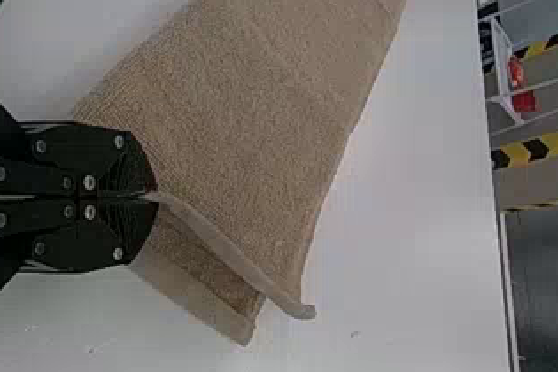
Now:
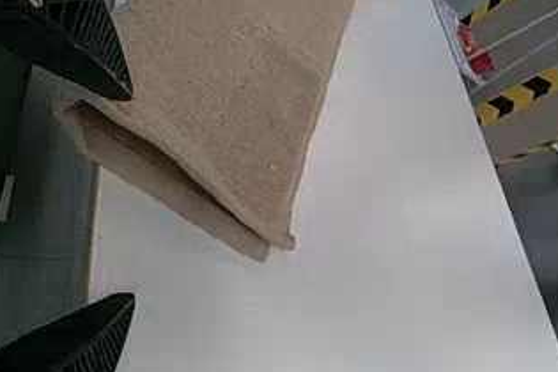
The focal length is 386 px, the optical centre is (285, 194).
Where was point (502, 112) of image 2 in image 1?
[534, 156]
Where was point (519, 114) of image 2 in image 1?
[552, 162]
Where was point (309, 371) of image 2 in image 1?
out of view
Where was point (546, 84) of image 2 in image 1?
out of view
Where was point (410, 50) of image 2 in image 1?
[432, 69]
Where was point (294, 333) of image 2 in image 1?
out of view
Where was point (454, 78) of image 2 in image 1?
[477, 111]
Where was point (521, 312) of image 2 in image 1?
out of view
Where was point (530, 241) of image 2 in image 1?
[532, 294]
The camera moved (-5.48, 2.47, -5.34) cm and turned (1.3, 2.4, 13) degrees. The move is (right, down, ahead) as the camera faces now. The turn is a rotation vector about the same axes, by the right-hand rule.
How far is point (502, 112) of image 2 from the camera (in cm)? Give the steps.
In image 1: (534, 156)
Lens distortion: small
Without the rotation = (534, 156) rotated by (-1.3, -2.4, -13) degrees = (498, 114)
Disparity in x = 498 - 502 = -4 px, too small to triangulate
Estimated depth: about 221.9 cm
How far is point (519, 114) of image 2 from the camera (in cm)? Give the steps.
In image 1: (552, 162)
Lens distortion: small
Without the rotation = (552, 162) rotated by (-1.3, -2.4, -13) degrees = (516, 116)
Disparity in x = 516 - 519 = -3 px, too small to triangulate
Estimated depth: about 226.6 cm
